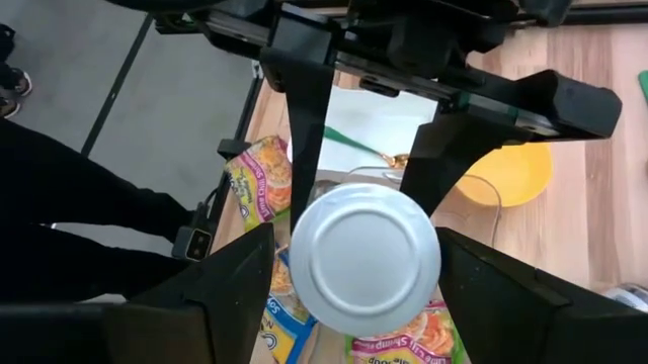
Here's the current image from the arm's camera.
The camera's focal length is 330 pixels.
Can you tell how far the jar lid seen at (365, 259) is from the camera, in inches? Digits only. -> 3.7
